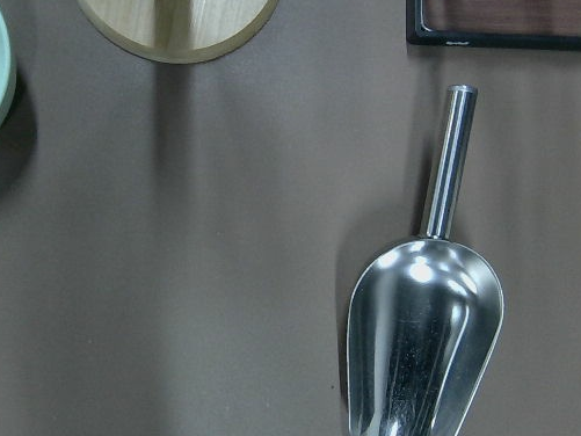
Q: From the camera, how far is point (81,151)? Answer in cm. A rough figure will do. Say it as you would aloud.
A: Thirty-five centimetres
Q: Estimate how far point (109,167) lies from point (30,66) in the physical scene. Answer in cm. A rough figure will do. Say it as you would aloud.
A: Nine centimetres
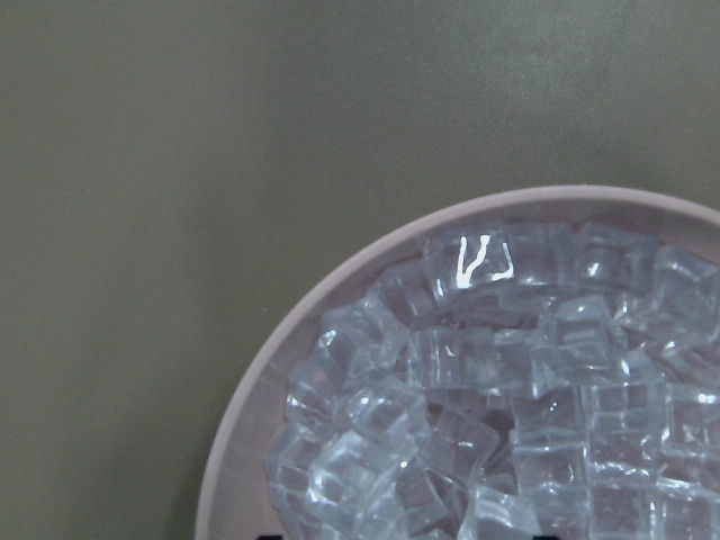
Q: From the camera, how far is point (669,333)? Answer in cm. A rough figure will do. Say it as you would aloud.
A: Sixteen centimetres
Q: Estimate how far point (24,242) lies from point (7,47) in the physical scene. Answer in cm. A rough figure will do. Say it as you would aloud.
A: Nine centimetres
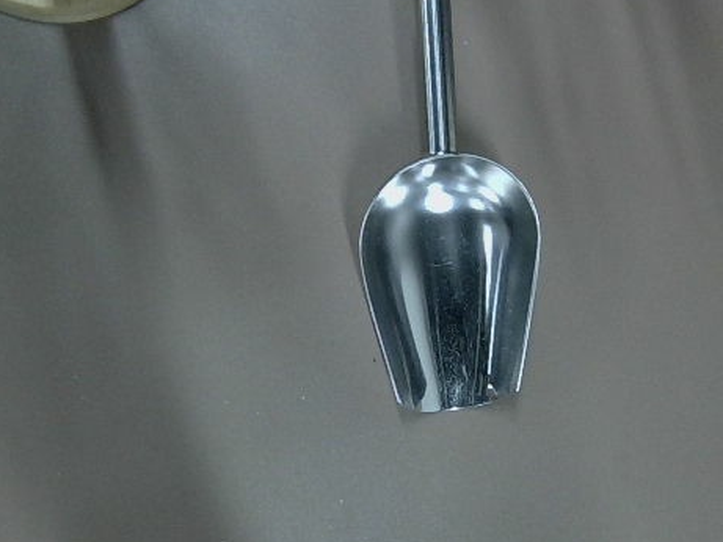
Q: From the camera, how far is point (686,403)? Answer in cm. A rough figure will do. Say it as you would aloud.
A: Forty-three centimetres
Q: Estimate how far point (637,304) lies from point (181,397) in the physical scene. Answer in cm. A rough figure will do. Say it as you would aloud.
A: Twenty-seven centimetres
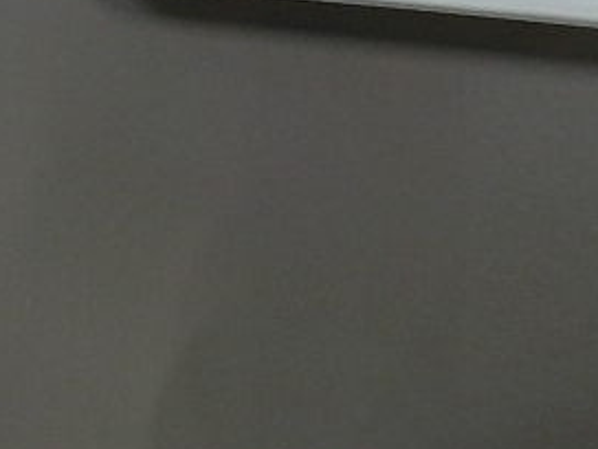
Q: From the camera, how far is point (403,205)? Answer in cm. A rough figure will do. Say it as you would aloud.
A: Thirty-three centimetres
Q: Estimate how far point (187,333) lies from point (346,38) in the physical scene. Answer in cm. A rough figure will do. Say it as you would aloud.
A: Eleven centimetres
